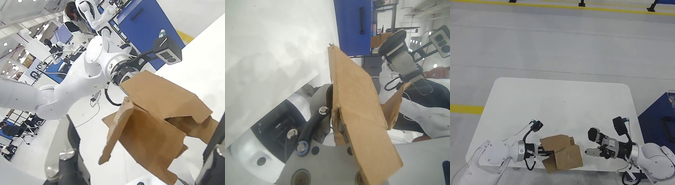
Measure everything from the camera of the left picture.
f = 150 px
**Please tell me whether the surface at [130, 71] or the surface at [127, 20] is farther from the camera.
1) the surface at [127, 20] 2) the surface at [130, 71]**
1

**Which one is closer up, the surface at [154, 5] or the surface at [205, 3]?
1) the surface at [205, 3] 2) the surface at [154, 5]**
2

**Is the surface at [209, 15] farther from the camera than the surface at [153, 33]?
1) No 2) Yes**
2

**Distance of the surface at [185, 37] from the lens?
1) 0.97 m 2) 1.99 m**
2

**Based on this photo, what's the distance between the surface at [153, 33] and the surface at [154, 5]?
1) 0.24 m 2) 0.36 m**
1

